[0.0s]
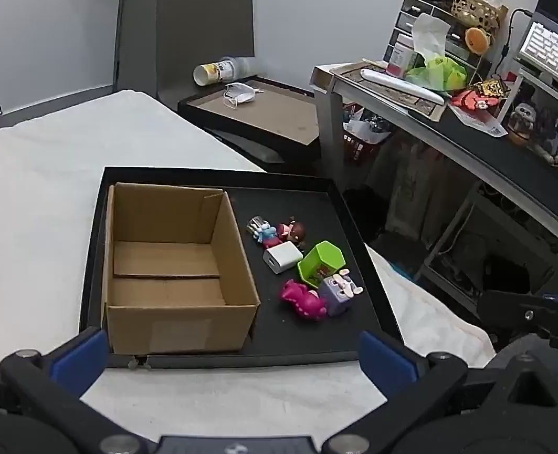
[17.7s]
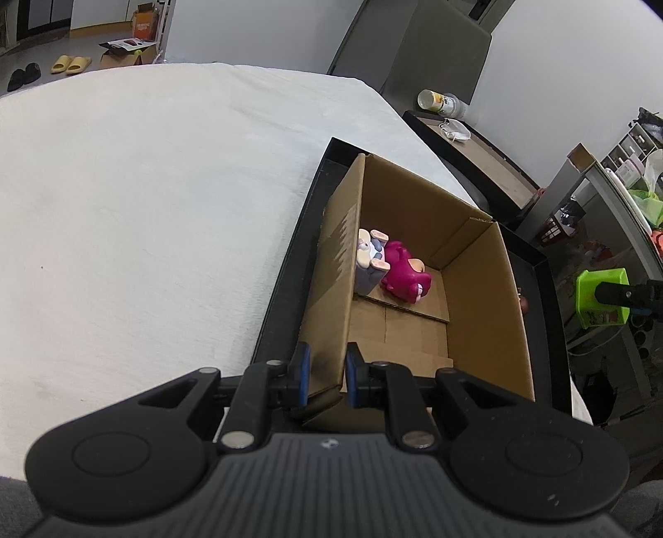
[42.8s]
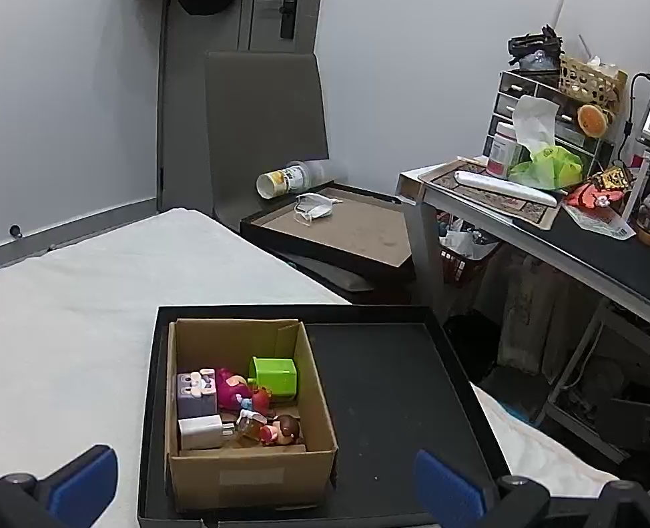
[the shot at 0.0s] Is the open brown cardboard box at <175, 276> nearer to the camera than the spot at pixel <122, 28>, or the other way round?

The open brown cardboard box at <175, 276>

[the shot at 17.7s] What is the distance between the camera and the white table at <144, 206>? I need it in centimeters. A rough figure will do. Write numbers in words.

Twenty-six centimetres

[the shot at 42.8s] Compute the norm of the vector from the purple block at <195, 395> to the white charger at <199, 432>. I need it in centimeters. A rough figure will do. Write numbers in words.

Five centimetres

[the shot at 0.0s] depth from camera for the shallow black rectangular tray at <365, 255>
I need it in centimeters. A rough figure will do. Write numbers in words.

Sixty-two centimetres

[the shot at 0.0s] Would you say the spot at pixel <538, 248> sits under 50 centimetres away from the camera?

No

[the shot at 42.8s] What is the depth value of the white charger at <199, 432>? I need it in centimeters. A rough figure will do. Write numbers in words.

Forty-nine centimetres

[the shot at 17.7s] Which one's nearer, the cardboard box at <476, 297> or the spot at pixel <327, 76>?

The cardboard box at <476, 297>

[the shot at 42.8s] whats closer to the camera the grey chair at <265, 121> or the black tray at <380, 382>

The black tray

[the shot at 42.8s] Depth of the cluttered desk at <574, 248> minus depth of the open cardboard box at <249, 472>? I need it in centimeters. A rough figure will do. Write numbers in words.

Twenty centimetres

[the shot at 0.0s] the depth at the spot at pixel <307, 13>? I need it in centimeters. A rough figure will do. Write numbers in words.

One hundred ten centimetres

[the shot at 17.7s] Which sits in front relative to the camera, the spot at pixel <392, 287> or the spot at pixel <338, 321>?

The spot at pixel <338, 321>

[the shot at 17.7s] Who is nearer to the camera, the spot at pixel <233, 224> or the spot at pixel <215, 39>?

The spot at pixel <233, 224>

